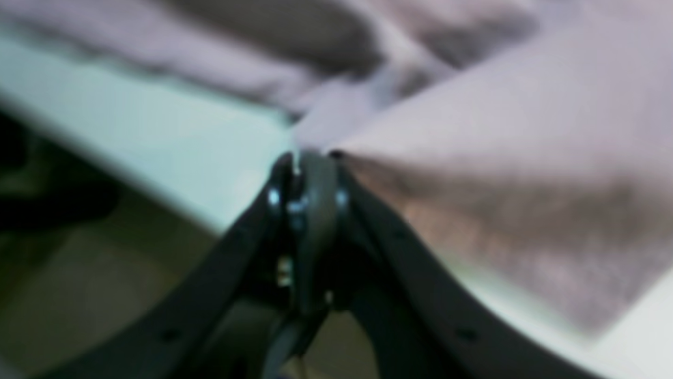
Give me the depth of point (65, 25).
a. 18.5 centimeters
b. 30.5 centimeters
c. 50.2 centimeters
a

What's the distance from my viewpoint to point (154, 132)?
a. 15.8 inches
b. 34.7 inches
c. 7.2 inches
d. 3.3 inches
c

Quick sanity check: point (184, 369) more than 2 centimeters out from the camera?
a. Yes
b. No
a

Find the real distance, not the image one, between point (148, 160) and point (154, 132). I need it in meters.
0.014 meters

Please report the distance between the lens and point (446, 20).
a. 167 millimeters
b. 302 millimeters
a

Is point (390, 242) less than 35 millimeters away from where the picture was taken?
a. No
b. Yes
a

